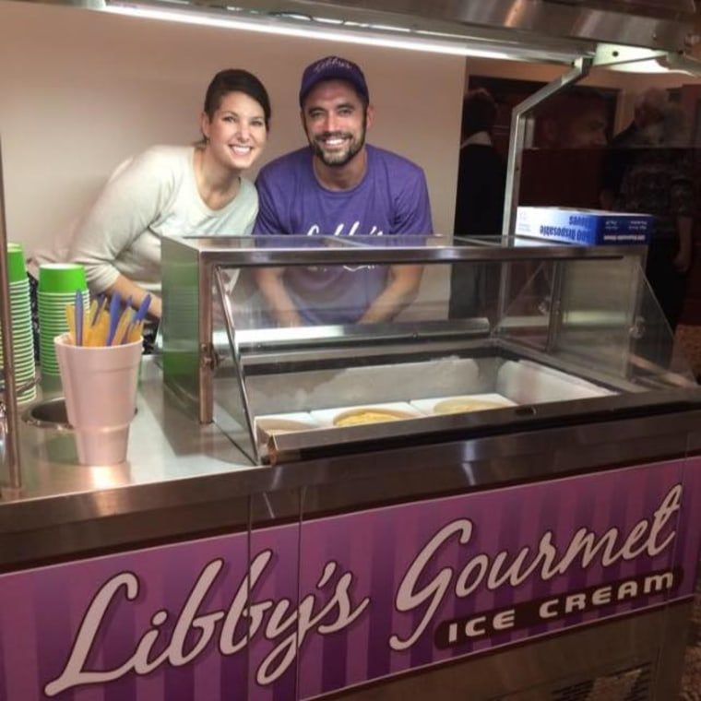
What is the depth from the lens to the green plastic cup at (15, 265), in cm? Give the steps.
Opposite edges: (16, 243), (17, 281)
Physical size across the line of sight: about 6.4 cm
Size in the image = sqrt((17 - 16)^2 + (281 - 243)^2) = 38 px
Focal length: about 780 px
Depth = focal length * physical size / size in the image = 780 * 6.4 / 38 = 131.4 cm
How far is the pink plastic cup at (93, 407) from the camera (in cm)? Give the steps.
Opposite edges: (98, 346), (98, 466)
Physical size across the line of sight: about 16.9 cm
Size in the image = 466 - 346 = 120 px
Depth = focal length * physical size / size in the image = 780 * 16.9 / 120 = 109.8 cm
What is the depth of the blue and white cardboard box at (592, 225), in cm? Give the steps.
Opposite edges: (515, 220), (651, 231)
Physical size across the line of sight: about 30.0 cm
Size in the image = sqrt((651 - 515)^2 + (231 - 220)^2) = 136 px
Depth = focal length * physical size / size in the image = 780 * 30.0 / 136 = 172.1 cm
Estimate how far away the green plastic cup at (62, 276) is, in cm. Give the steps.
Opposite edges: (38, 279), (86, 279)
Physical size across the line of sight: about 8.6 cm
Size in the image = 86 - 38 = 48 px
Depth = focal length * physical size / size in the image = 780 * 8.6 / 48 = 139.8 cm
